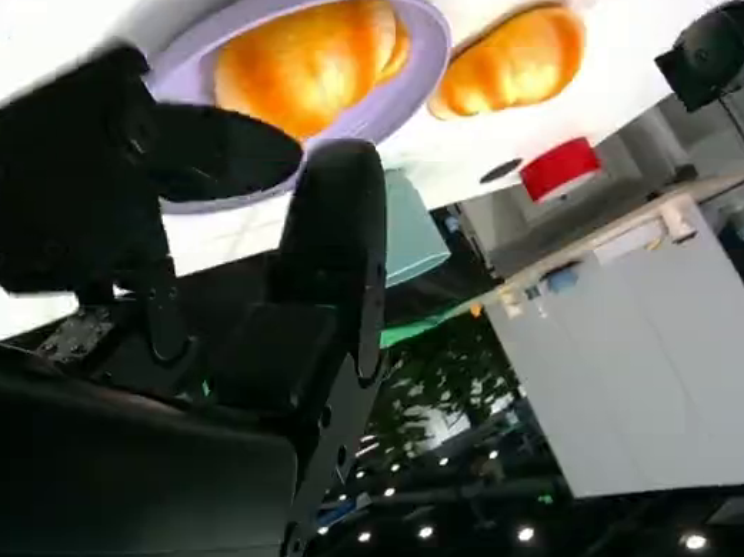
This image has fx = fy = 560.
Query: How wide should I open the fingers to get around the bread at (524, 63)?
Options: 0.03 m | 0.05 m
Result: 0.05 m
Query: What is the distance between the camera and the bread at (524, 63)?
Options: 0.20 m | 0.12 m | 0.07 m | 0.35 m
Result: 0.35 m
